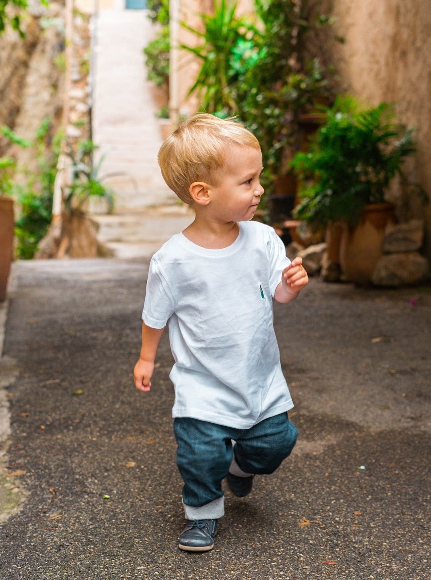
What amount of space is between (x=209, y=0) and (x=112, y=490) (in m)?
11.3

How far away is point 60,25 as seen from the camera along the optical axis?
14539 millimetres

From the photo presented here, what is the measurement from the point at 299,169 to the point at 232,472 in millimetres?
4892

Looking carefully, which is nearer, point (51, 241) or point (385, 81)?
point (385, 81)

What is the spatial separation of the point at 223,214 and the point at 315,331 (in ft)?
8.23

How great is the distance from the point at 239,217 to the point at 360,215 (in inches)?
152

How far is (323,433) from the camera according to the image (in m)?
2.43

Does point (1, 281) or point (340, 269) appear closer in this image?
point (1, 281)

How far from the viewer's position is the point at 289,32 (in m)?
7.32

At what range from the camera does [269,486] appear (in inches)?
80.3

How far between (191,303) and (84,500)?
2.43 feet

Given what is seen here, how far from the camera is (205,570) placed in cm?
157

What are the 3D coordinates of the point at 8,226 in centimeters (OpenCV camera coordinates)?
(-151, -47, 469)

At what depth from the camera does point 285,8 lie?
7156mm

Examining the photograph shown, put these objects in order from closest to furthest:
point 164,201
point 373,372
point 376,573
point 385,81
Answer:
point 376,573 → point 373,372 → point 385,81 → point 164,201

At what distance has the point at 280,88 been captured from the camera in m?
8.06

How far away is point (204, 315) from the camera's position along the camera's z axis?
65.8 inches

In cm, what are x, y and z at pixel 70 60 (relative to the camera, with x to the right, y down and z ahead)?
(-305, -482, 1341)

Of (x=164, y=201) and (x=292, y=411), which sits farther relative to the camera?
(x=164, y=201)

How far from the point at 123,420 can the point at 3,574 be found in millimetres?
1062

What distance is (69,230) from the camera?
455 inches

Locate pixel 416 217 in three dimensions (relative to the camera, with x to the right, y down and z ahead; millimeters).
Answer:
(1714, -616, 5453)

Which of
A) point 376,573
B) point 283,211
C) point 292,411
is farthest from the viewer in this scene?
point 283,211
